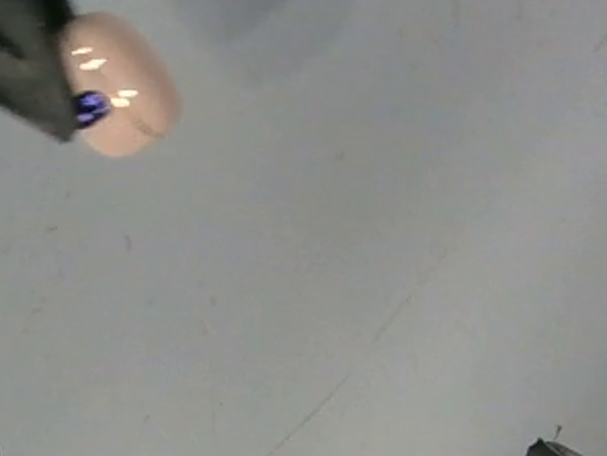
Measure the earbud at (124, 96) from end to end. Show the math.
True span ≈ 4.9 cm
Edge pixels: (107, 16), (136, 150)
Span in pixels = √((136 − 107)² + (150 − 16)²) = 137 px
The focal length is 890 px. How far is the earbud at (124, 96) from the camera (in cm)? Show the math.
Distance = focal length × true span / span in pixels = 890 × 4.9 / 137 = 31.8 cm
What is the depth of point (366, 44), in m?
0.402
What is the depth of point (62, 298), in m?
0.426
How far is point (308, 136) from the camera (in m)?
0.408
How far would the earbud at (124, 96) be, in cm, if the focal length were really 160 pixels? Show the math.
Distance = focal length × true span / span in pixels = 160 × 4.9 / 137 = 5.7 cm
